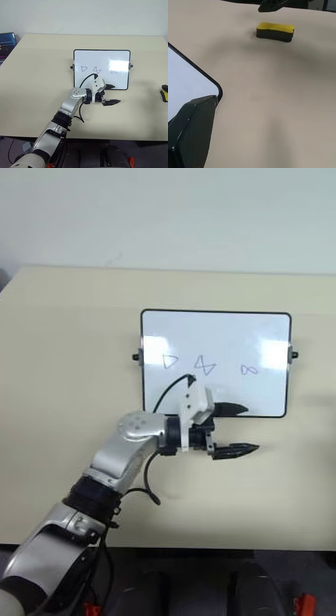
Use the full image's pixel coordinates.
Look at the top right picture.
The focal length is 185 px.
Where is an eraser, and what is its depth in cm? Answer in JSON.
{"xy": [275, 30], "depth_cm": 36.0}
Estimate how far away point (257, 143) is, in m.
0.188
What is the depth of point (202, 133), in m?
0.078
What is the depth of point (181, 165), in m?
0.060
